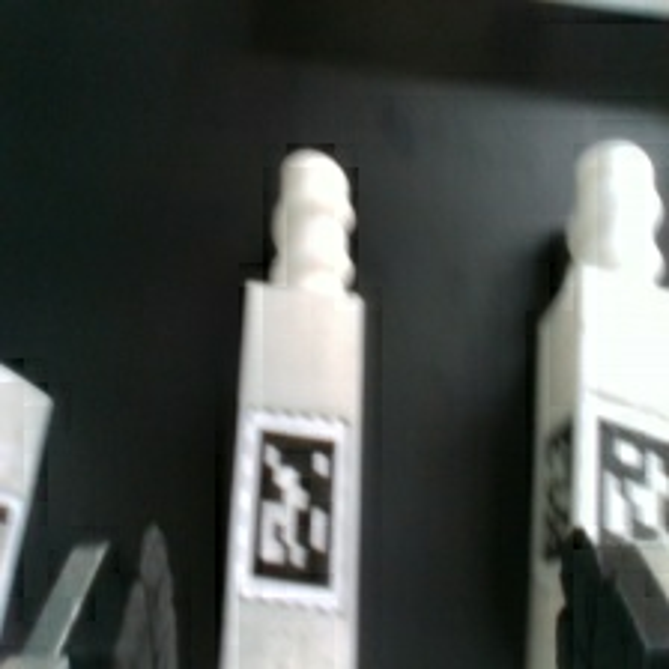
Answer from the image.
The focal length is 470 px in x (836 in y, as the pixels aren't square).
Need to know if the surface at column 392, row 135 is further from the camera than the tagged leg seen at column 300, row 422.
yes
Say whether the surface at column 506, row 449 is located less than 8.1 inches from the camera that shot this.
yes
Depth of the surface at column 646, row 512 from the viewer?
~4.5 inches
Which is closer: the surface at column 168, row 85, the surface at column 49, row 512?
the surface at column 49, row 512
Could you work out the distance between the surface at column 437, row 530 and the surface at column 106, row 419?
~4.2 inches
